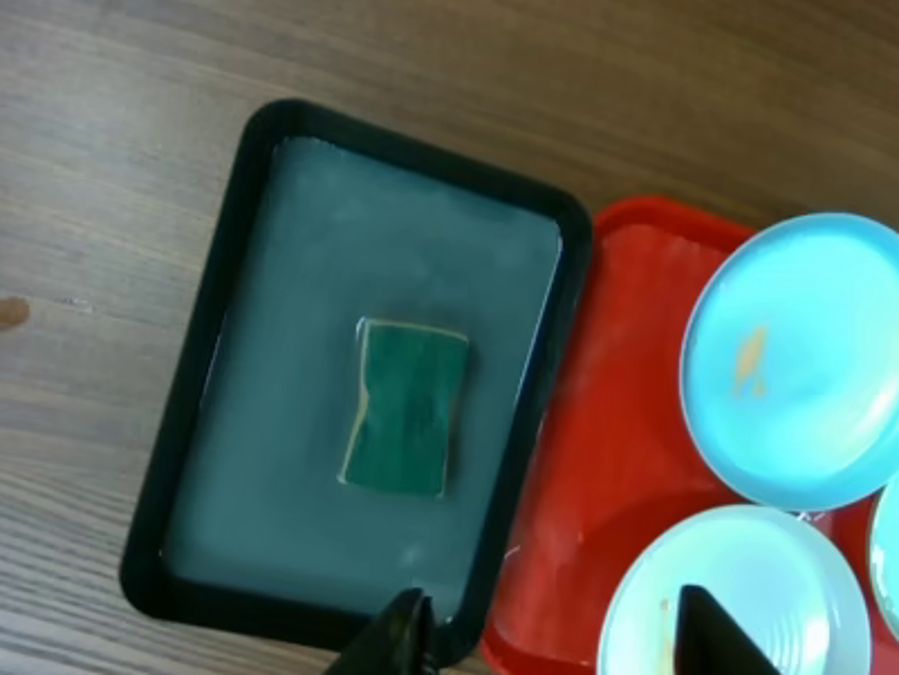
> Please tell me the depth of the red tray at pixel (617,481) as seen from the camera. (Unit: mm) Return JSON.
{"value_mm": 446}
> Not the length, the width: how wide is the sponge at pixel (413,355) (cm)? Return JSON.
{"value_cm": 5.1}
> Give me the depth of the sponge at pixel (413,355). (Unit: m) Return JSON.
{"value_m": 0.387}
